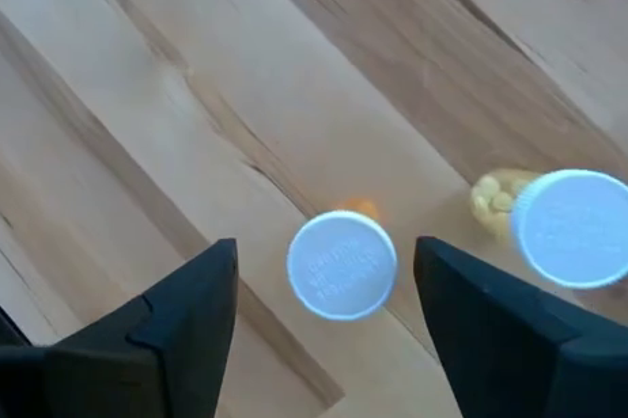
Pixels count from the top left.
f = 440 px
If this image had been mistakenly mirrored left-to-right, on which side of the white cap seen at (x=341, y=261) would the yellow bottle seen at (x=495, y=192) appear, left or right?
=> Left.
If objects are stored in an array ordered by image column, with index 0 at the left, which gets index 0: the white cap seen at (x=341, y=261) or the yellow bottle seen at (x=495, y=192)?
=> The white cap.
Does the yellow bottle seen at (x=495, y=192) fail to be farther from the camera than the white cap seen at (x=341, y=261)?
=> No.
